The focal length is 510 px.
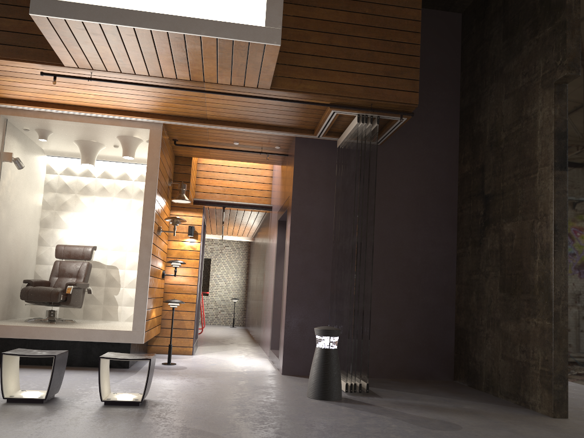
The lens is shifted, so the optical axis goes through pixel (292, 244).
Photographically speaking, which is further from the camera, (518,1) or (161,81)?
(518,1)

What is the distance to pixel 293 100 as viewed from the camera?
527cm

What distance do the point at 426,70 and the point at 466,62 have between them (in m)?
0.53

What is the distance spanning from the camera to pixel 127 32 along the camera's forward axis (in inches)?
164

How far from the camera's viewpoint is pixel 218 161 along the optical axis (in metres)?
9.45

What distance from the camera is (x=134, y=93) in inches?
216

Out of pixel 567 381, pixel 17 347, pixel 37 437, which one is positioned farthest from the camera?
pixel 17 347

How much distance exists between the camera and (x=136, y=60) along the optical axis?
15.3 ft

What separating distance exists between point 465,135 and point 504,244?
6.08ft

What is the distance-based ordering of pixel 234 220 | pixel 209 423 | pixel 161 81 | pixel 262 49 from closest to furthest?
pixel 209 423 < pixel 262 49 < pixel 161 81 < pixel 234 220

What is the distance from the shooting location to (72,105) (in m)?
5.95

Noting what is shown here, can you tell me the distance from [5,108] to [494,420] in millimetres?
6250

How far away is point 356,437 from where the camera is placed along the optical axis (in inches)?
142

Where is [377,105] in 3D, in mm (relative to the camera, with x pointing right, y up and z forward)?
(917, 1489, 5432)

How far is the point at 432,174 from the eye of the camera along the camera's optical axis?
6.83 m

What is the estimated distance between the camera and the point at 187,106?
577 cm

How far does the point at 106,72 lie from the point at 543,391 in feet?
17.1

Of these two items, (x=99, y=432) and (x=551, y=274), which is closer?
(x=99, y=432)

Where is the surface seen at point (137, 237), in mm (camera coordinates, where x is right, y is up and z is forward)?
(-2358, 102, 7693)

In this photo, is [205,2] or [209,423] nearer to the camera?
[209,423]

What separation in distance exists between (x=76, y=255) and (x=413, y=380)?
491 centimetres

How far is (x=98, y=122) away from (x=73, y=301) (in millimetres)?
2332

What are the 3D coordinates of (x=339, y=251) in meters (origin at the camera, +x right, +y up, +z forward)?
(0.55, -0.09, 5.95)
